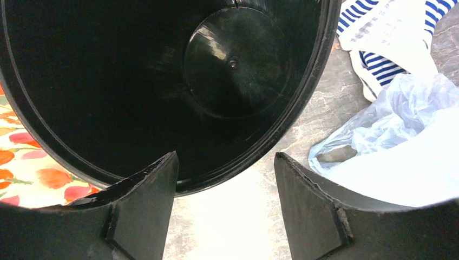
> To bring the black trash bin located at (141, 78) to the middle of the view, should the image content be dragged left or right?
right
> If the camera pans right, does the striped cloth located at (383, 69) leave the frame earlier or later than whatever is at the centre right now?
later
